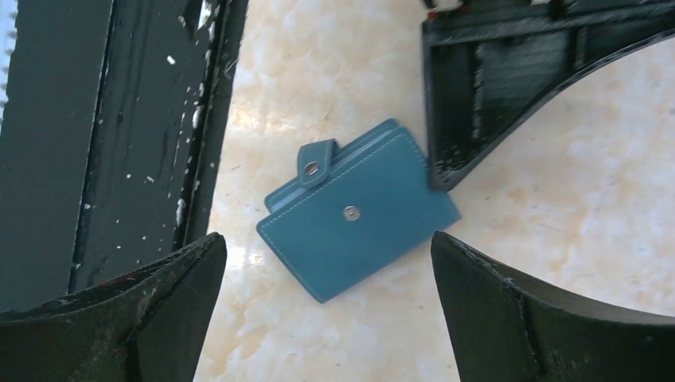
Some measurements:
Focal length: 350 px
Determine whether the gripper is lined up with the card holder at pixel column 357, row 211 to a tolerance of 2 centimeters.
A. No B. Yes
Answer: A.
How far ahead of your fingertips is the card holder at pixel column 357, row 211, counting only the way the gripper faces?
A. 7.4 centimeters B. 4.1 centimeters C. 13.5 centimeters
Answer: B.
